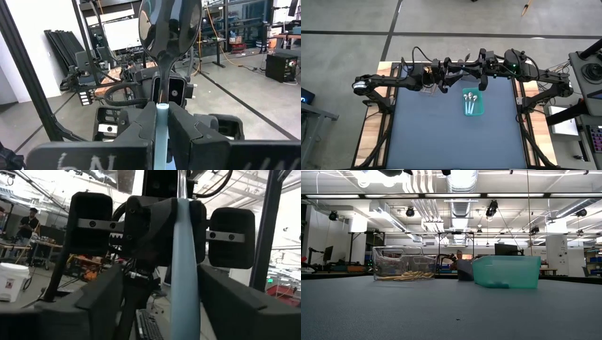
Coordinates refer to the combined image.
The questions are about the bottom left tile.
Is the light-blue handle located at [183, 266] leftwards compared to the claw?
no
